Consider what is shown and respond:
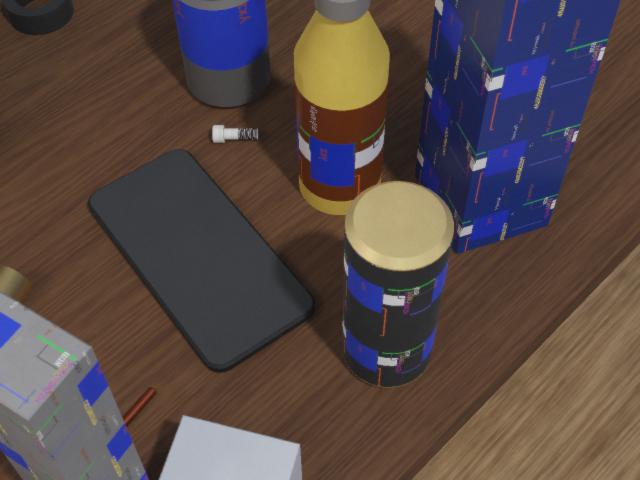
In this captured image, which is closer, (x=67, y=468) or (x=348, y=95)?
(x=67, y=468)

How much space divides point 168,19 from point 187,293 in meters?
0.254

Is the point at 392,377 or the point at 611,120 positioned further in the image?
the point at 611,120

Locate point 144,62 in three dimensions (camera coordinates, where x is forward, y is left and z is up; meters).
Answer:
(0.713, 0.130, 0.131)

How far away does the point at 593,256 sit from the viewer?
2.007ft

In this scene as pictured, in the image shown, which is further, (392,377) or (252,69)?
(252,69)

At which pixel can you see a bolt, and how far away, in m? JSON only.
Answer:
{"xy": [232, 133], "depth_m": 0.660}

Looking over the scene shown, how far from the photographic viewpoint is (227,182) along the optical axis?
2.126ft

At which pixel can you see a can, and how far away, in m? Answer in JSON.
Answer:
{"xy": [393, 280], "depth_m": 0.461}

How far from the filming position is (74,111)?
2.250 ft

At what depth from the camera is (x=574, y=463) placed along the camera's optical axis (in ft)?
4.722

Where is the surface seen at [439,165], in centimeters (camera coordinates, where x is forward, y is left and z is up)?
(59.4, -7.4, 4.6)

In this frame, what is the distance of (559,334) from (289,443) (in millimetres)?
1149

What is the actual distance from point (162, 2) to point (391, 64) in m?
0.188

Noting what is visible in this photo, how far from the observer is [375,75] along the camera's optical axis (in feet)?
1.763

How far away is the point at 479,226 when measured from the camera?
595 mm

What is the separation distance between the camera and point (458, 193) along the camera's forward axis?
0.576 meters

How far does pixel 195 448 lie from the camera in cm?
48.8

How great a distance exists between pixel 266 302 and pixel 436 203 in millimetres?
156
